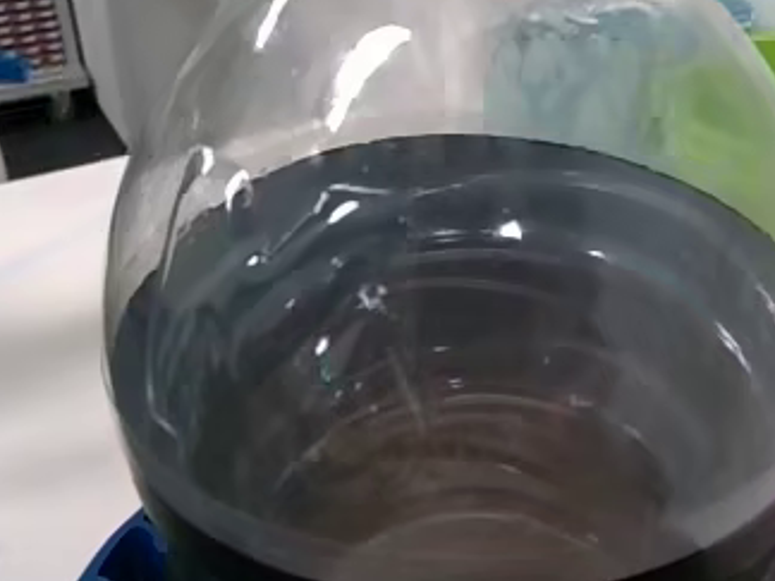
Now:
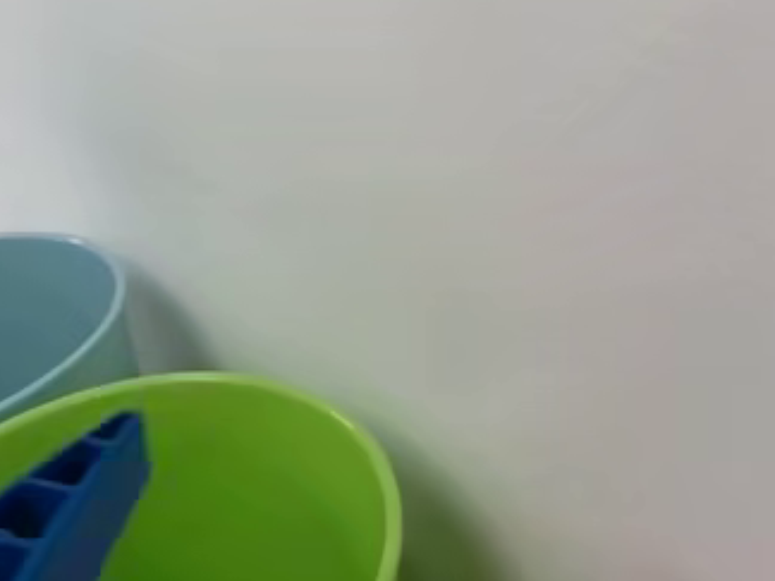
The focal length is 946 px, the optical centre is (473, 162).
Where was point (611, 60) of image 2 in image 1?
out of view
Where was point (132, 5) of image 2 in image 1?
out of view
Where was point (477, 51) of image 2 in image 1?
out of view
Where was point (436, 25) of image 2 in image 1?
out of view
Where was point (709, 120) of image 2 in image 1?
out of view
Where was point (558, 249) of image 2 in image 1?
out of view
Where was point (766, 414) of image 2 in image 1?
out of view
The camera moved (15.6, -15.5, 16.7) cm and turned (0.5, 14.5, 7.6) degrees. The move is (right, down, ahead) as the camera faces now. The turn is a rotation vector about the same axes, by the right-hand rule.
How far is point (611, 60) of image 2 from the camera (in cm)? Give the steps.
In image 1: out of view, so can't triangulate
Estimated depth ≈ 21.7 cm
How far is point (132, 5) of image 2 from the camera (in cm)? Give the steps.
In image 1: out of view, so can't triangulate
Estimated depth ≈ 36.8 cm
